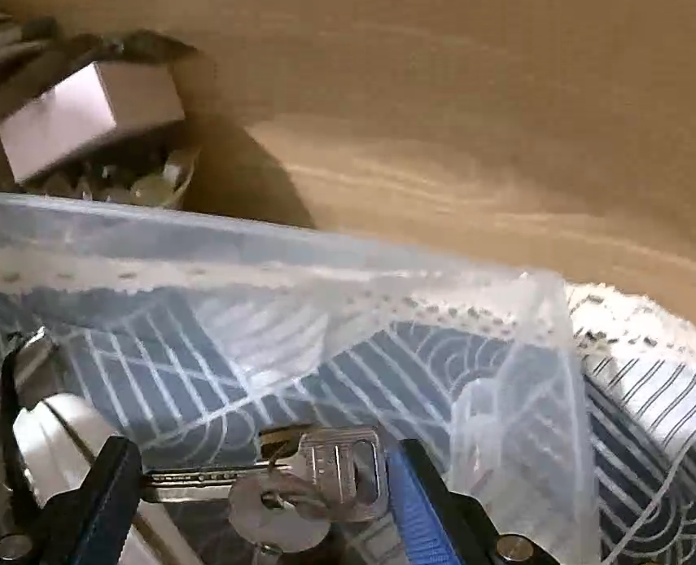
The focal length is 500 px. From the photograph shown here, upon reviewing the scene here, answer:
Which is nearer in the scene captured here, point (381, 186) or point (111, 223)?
point (111, 223)

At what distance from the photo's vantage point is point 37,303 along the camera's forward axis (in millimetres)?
208

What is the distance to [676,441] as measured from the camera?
7.73 inches

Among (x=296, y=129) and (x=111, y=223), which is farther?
(x=296, y=129)

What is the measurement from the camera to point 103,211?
0.164 m

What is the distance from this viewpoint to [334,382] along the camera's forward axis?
0.682 ft

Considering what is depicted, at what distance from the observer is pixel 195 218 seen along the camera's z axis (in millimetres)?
163

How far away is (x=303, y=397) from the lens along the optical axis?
201mm

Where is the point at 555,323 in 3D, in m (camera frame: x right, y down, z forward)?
(0.063, 0.011, 0.144)

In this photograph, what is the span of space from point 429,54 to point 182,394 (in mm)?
189

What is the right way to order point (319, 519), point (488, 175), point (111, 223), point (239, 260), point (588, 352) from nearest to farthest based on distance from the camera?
point (319, 519)
point (111, 223)
point (239, 260)
point (588, 352)
point (488, 175)

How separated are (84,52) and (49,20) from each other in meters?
0.070

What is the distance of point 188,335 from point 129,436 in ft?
0.181

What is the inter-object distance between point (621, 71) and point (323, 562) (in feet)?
0.791

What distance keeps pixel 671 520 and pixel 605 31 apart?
214 mm

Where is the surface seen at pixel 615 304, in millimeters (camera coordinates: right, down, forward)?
(136, 8, 228)

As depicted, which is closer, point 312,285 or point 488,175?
point 312,285

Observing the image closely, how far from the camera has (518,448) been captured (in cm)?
15.5

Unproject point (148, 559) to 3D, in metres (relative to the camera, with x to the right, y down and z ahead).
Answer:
(-0.052, 0.075, 0.113)

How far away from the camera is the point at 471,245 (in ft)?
0.929

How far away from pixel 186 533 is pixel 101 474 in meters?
0.078

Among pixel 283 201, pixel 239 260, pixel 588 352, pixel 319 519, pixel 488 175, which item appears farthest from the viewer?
pixel 283 201

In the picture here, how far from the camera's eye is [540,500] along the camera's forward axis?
0.126m
